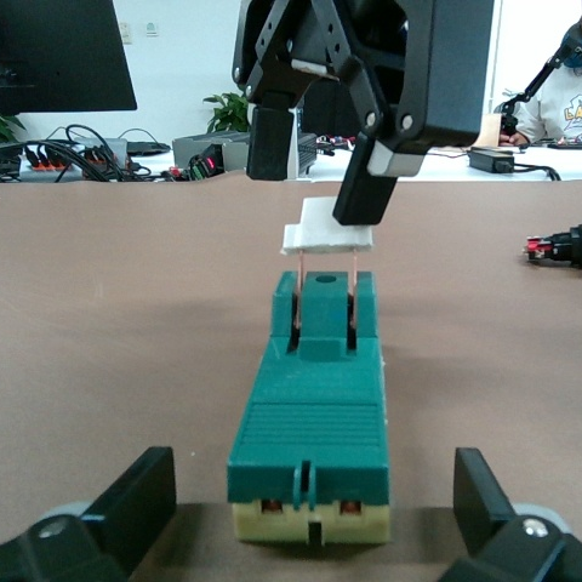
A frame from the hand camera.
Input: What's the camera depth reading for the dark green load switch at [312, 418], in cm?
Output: 13.8
